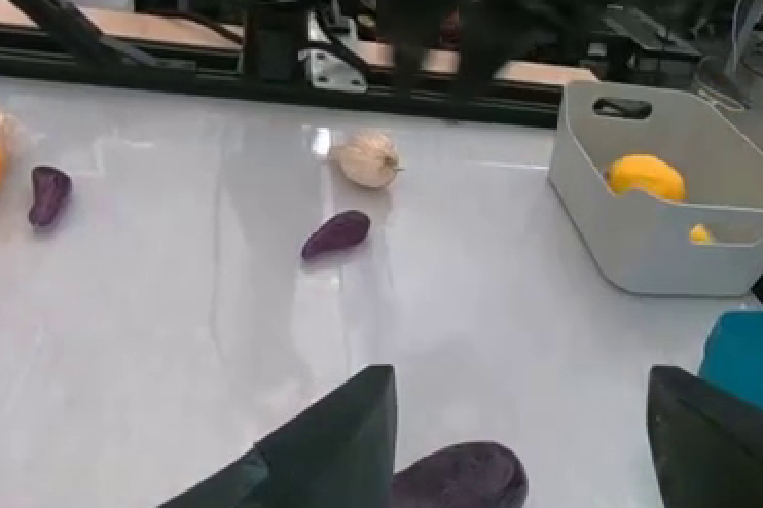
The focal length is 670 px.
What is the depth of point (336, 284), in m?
0.422
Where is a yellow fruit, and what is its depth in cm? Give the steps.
Position in the image: (644, 175)
Edge pixels: (607, 171), (683, 180)
Size in the image = √((683 - 607)² + (180 - 171)²) = 77 px
Real size ≈ 5.3 cm
Depth = focal length × real size / size in the image = 670 × 5.3 / 77 = 46.1 cm
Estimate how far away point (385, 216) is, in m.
0.494
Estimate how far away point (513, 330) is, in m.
0.423
